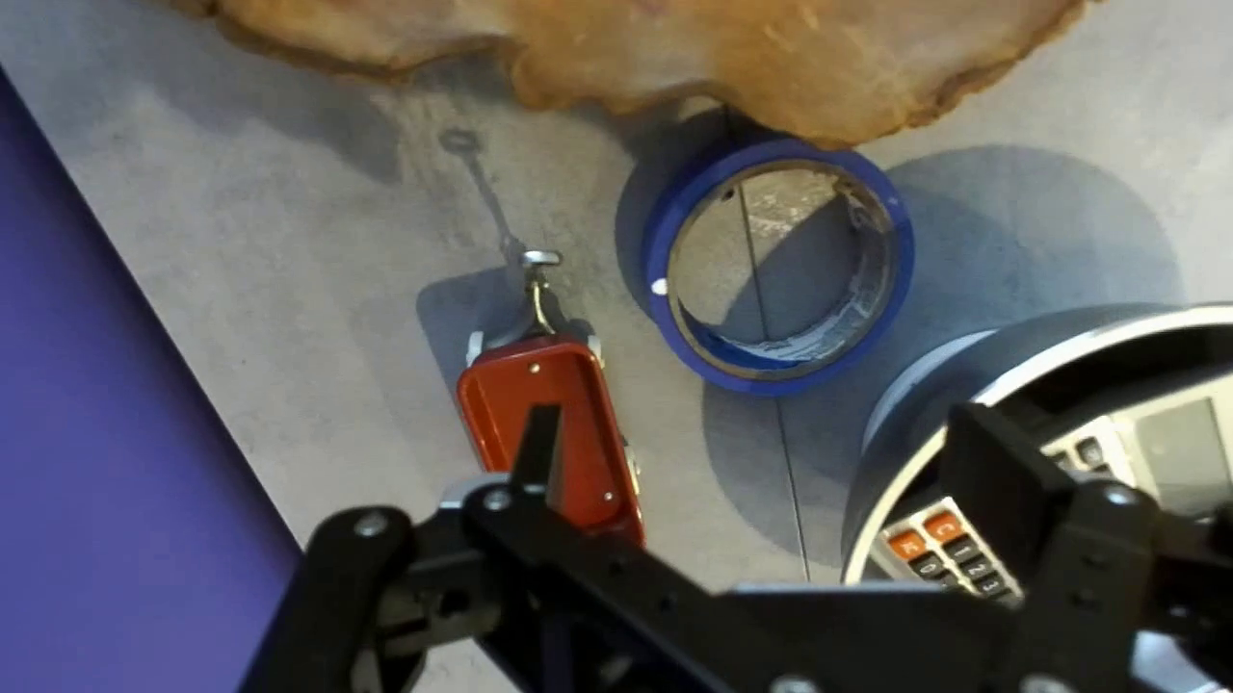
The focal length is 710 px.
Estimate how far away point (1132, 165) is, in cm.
26.7
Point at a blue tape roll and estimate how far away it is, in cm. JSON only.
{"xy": [768, 369], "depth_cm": 26.5}
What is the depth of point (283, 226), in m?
0.256
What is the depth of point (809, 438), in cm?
30.9
